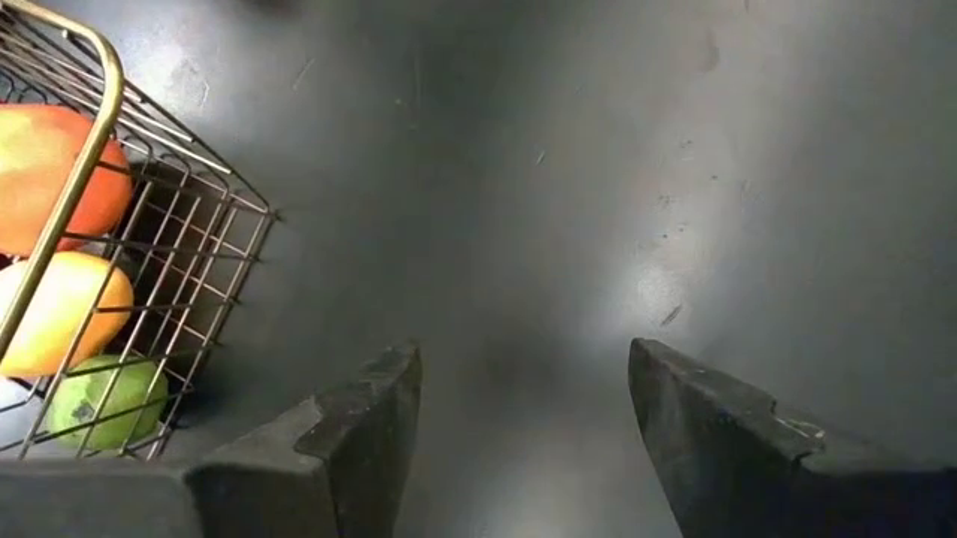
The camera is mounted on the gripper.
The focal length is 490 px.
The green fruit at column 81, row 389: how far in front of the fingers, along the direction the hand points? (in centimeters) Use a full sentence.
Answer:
Only counting the approach direction, the green fruit at column 81, row 389 is forward of the fingertip plane by 9.1 cm.
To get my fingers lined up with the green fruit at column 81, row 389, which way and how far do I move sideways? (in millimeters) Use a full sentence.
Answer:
The horizontal offset in the image from the tool tip to the green fruit at column 81, row 389 is 194 mm to the left.
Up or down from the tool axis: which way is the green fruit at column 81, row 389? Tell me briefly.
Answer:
The gripper should go down.
